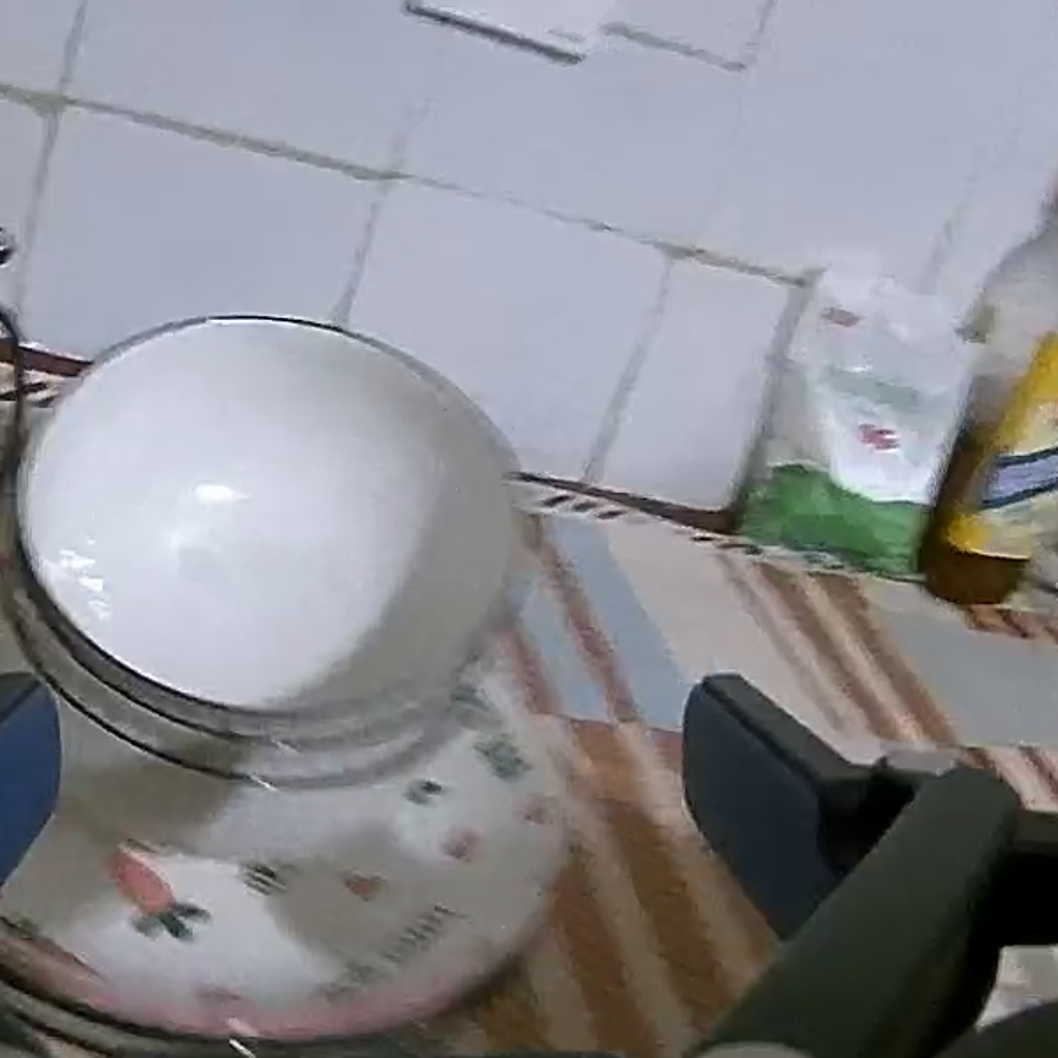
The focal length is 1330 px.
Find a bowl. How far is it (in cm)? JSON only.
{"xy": [269, 521], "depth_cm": 33.1}
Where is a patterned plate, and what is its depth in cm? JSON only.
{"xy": [189, 905], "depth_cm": 30.6}
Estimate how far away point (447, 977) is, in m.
0.285
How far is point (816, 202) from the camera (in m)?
0.633
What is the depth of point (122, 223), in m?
0.589
